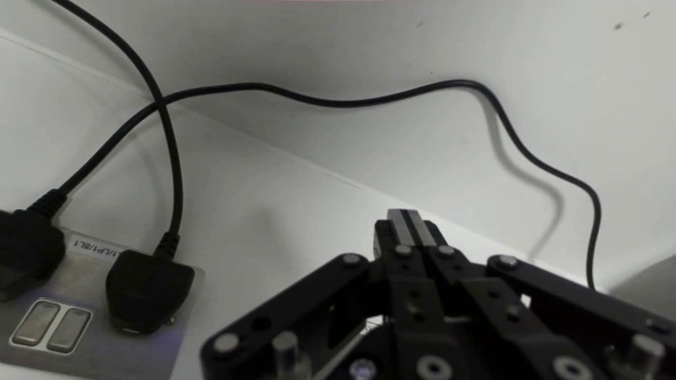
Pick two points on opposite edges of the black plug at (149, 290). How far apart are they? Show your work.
True size ~ 5.2 cm
Opposite edges: (132, 251), (164, 323)
Apparent size = sqrt((164 - 132)**2 + (323 - 251)**2) = 79 px
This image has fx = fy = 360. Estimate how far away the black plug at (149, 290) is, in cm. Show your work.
Depth = focal length * true size / apparent size = 360 * 5.2 / 79 = 23.7 cm
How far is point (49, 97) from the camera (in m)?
0.31
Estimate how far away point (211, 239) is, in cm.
29.7
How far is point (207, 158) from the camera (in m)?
0.34
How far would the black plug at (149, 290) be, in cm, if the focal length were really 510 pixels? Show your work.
Depth = focal length * true size / apparent size = 510 * 5.2 / 79 = 33.6 cm
